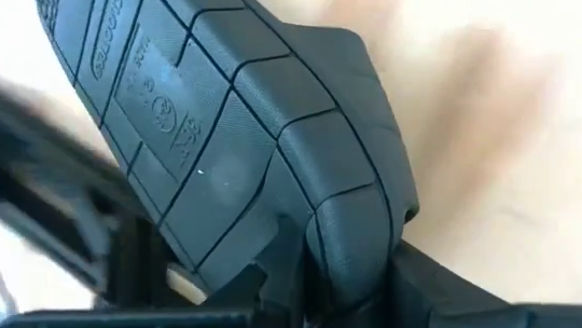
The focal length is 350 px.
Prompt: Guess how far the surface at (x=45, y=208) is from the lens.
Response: 195 mm

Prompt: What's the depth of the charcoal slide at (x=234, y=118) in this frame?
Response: 97 mm

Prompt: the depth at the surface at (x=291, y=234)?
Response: 90 mm

